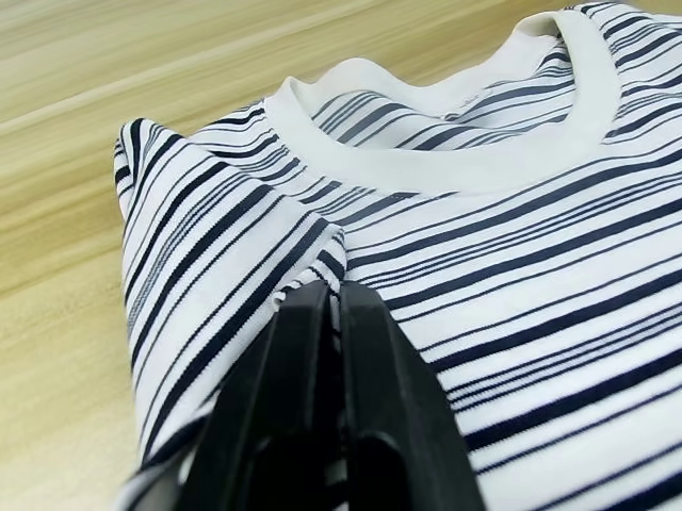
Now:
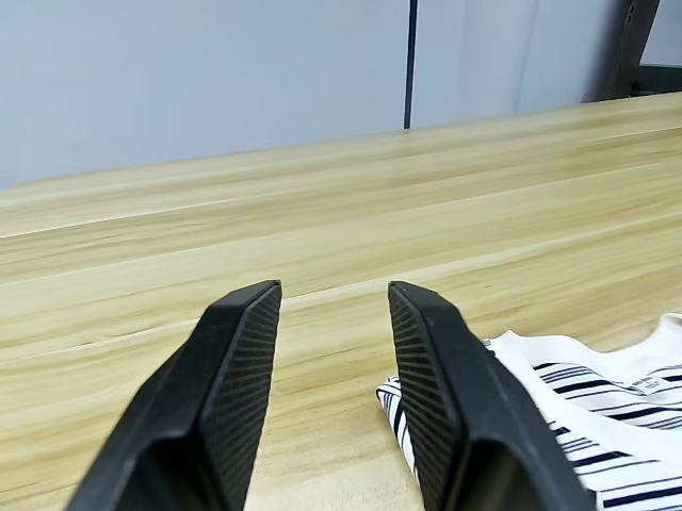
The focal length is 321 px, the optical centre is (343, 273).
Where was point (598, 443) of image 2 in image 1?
[374, 189]
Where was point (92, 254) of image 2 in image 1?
out of view
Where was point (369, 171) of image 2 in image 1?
out of view
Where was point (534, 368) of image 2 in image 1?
[312, 118]
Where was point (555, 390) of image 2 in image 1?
[338, 139]
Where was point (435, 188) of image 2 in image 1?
out of view
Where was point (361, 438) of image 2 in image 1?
[40, 260]
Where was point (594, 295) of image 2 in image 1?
[438, 30]
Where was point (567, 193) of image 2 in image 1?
out of view
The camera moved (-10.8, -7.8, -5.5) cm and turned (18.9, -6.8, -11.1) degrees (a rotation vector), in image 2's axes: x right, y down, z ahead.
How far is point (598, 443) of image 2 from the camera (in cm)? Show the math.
In image 1: (374, 189)
Lens distortion: small
Without the rotation = (374, 189) rotated by (-18.9, 6.8, 11.1) degrees = (417, 307)
Parallax in x = 417 − 598 = -181 px
Pixels from centre = 417 − 343 = 74 px
Depth = (focal length × move right − pixels from centre × move ahead) / parallax = (321 × (-10.8) − 74 × (-5.5)) / (-181) = (-3466.8 − (-407)) / (-181) = -3059.8 / (-181) = 16.9 cm
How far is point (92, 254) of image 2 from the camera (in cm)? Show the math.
In image 1: out of view, so can't triangulate
Depth by eye ≈ 36.9 cm
